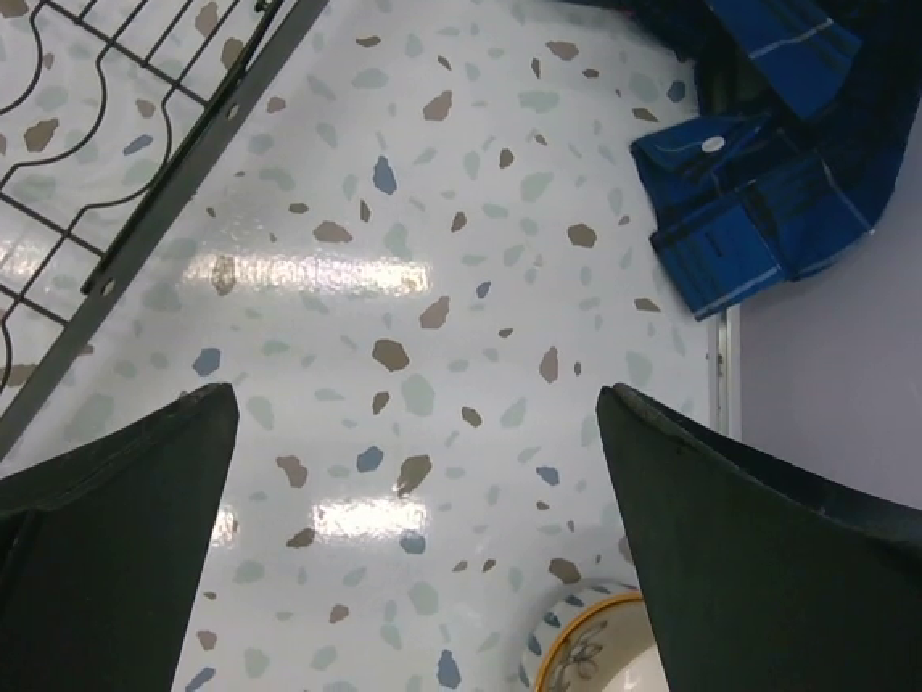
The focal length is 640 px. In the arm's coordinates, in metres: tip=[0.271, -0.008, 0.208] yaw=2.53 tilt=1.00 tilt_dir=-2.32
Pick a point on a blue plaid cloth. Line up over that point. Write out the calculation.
Blue plaid cloth: at (763, 185)
Going straight down, the gripper lands at: (339, 388)
Gap right in the image ~ 0.239 m
Gap up in the image ~ 0.116 m
Image right, in the arm's axes = (cos(yaw), sin(yaw)) = (cos(2.53), sin(2.53)) = (-0.819, 0.574)
Image up, in the arm's axes = (-sin(yaw), cos(yaw)) = (-0.574, -0.819)
Move = gap right * image right + gap up * image up = 0.239 * (-0.819, 0.574) + 0.116 * (-0.574, -0.819) = (-0.262, 0.042) m
New position = tip + move = (0.271, -0.008) + (-0.262, 0.042) = (0.009, 0.034) m
Length of the move = sqrt((-0.262)**2 + 0.042**2) = 0.265 m
Lined up to begin with (within 0.02 m)? 0.265 >= 0.02, so no
